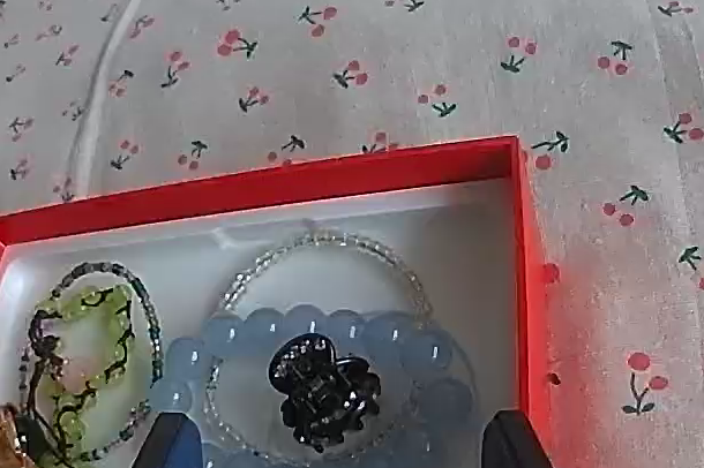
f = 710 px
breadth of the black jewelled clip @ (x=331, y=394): 22 millimetres
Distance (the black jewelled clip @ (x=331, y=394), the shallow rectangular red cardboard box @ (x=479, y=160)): 65 millimetres
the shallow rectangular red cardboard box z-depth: 166 millimetres
